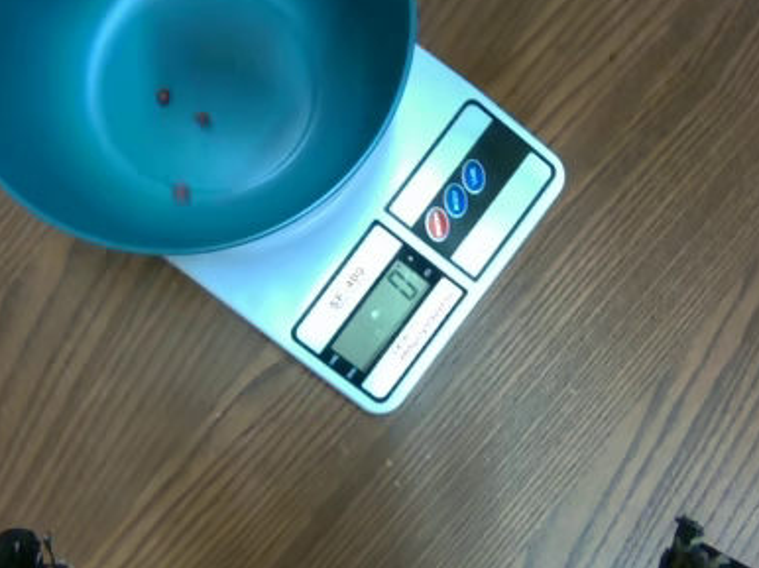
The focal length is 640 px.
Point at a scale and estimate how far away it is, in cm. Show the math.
Pixel: (360, 287)
Edge pixels: (278, 342), (474, 86)
Apparent span = √((474 - 278)² + (342 - 86)²) = 322 px
Real span ≈ 15.2 cm
Distance from the camera = focal length · real span / apparent span = 640 · 15.2 / 322 = 30.2 cm
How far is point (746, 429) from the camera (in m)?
0.318
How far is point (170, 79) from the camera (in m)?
0.281
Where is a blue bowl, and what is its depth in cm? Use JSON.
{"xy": [272, 57], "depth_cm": 28.5}
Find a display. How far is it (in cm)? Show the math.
Pixel: (400, 291)
Edge pixels: (347, 361), (414, 271)
Apparent span = √((414 - 347)² + (361 - 271)²) = 112 px
Real span ≈ 5.2 cm
Distance from the camera = focal length · real span / apparent span = 640 · 5.2 / 112 = 29.7 cm
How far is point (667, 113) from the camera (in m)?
0.323
